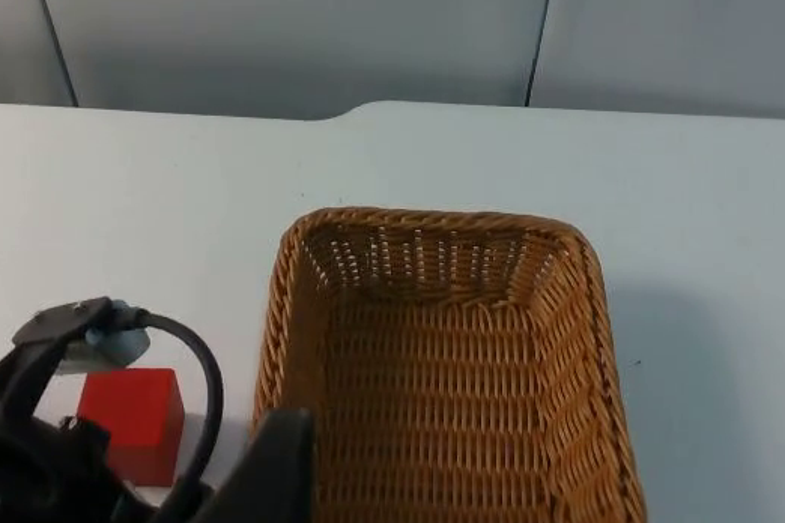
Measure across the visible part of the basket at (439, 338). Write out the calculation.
Actual size ~ 19.9 cm
Edge pixels: (257, 386), (617, 386)
Size in the image = 617 - 257 = 360 px
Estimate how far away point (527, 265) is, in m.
0.602
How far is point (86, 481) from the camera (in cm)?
37.4
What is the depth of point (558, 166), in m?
0.718
